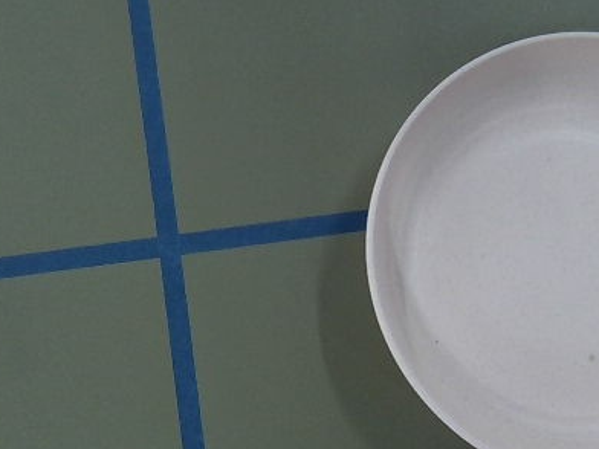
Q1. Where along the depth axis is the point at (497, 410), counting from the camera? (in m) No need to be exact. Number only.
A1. 0.32

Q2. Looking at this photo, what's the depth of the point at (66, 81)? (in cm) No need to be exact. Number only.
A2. 34

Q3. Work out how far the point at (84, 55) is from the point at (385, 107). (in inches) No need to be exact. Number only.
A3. 6

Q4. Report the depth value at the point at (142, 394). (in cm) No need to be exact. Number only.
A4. 32

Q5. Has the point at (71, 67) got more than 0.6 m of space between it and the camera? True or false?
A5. false

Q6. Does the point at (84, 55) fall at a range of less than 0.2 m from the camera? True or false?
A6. false

